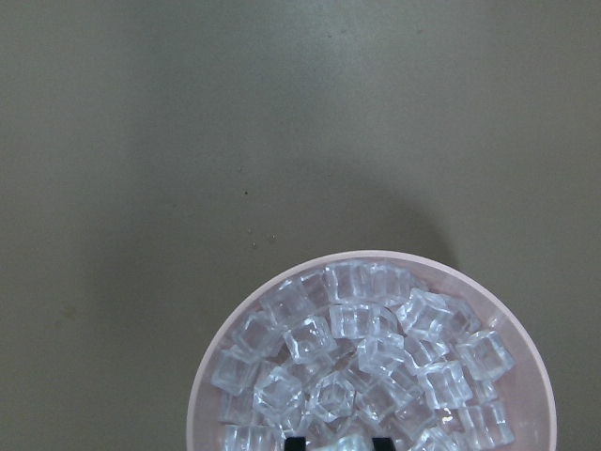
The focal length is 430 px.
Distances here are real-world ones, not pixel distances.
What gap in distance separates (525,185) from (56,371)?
385 mm

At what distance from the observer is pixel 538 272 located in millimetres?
331

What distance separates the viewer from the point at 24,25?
0.322 meters

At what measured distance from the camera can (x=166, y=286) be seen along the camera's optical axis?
1.087ft

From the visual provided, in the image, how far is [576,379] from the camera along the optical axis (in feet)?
1.095

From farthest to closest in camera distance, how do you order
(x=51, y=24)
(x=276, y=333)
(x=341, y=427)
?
(x=51, y=24), (x=341, y=427), (x=276, y=333)

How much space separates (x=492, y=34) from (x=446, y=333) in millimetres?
222

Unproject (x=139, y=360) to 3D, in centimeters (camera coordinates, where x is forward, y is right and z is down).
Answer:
(33.4, -12.5, 10.5)

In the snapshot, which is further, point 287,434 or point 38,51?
point 38,51

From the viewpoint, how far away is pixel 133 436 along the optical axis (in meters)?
0.337

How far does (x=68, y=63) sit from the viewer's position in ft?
1.059

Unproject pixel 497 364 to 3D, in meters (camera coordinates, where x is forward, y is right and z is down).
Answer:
(0.262, 0.118, 0.084)

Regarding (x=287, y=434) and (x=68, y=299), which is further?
(x=68, y=299)

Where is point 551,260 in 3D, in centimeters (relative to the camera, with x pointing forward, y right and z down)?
(33.0, 19.0, 2.8)

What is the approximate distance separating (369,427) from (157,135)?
255mm

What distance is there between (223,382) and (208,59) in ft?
0.745

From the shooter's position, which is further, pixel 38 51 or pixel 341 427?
pixel 38 51

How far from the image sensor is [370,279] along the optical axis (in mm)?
257

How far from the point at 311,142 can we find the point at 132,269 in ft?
0.545

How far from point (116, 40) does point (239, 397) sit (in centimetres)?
26.8

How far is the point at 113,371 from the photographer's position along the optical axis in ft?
1.097

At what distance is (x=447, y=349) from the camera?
0.270 m

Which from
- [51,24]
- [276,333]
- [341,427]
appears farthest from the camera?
[51,24]
